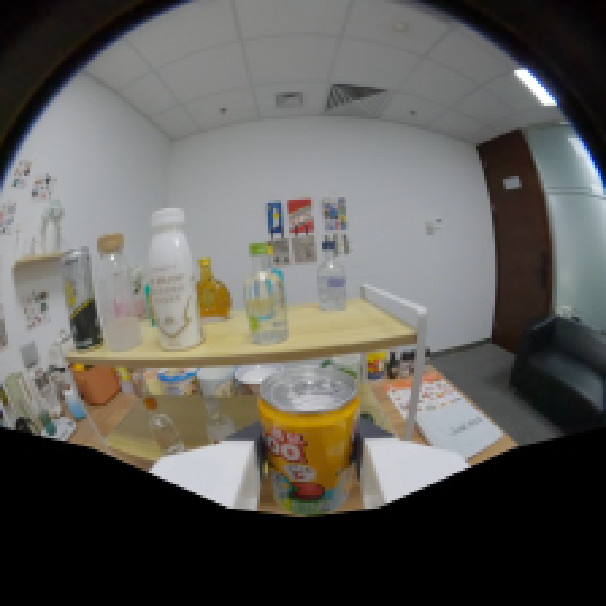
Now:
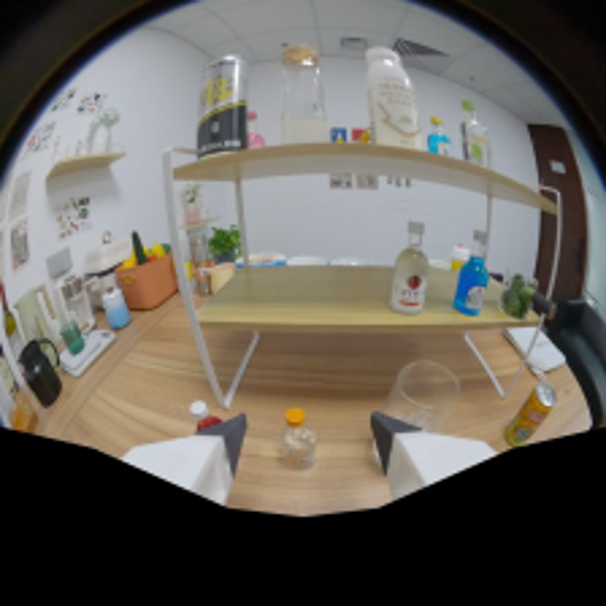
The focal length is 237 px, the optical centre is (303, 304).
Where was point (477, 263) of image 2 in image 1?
hidden
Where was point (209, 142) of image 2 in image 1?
[75, 339]
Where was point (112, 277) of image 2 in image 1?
[69, 373]
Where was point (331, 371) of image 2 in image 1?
hidden
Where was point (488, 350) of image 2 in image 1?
hidden
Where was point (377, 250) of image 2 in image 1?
[321, 322]
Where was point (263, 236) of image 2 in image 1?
hidden
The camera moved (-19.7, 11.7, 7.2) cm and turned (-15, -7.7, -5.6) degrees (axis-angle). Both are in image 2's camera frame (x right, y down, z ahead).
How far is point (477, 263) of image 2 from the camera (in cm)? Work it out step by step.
In image 1: hidden, so can't triangulate
Depth by eye ≈ 21.1 cm
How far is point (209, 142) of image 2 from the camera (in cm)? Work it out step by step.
In image 1: (75, 339)
Lens distortion: too large to triangulate
Depth by eye ≈ 17.2 cm
